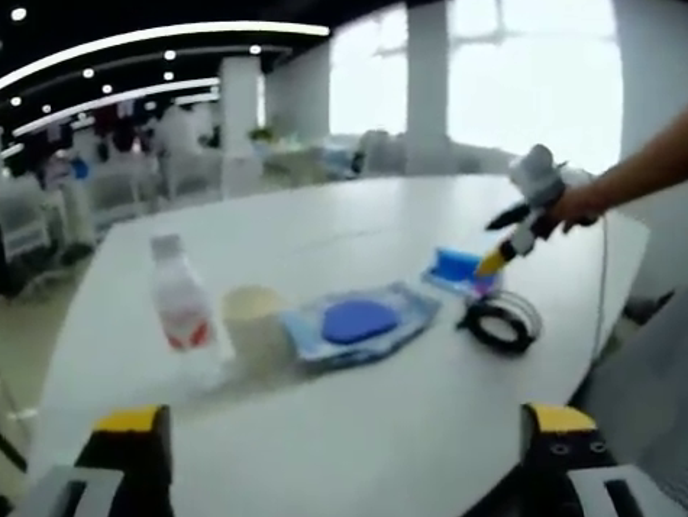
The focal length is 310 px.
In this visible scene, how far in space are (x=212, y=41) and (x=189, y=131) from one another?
3.179 meters

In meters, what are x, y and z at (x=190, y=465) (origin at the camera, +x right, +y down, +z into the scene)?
(-0.140, 0.184, 0.206)

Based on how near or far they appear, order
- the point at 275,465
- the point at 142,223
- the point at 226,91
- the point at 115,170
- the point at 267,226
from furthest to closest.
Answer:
the point at 226,91 > the point at 115,170 > the point at 142,223 > the point at 267,226 > the point at 275,465

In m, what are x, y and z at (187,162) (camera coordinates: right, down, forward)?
(-1.196, -0.756, 2.080)

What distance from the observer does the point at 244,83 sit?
191.13 inches

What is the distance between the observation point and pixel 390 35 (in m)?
3.085

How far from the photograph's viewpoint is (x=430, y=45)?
2.614 meters

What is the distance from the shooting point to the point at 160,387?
0.289 meters

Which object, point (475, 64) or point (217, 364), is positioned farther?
point (475, 64)

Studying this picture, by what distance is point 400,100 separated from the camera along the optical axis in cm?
331.7

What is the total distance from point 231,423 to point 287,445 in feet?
0.209

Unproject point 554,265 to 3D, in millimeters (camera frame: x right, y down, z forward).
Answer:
(489, 8, 598)

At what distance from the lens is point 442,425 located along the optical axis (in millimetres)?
259

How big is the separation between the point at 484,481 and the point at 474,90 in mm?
3083

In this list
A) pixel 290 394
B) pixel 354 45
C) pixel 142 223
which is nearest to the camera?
pixel 290 394

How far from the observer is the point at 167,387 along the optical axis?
11.44 inches

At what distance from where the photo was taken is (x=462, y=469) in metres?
0.210

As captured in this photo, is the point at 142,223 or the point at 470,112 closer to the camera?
the point at 142,223

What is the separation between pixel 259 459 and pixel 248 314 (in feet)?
0.474

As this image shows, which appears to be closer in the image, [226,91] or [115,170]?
[115,170]

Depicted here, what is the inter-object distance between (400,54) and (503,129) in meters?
1.668

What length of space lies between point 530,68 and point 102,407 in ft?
10.013

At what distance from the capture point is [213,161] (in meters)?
2.194
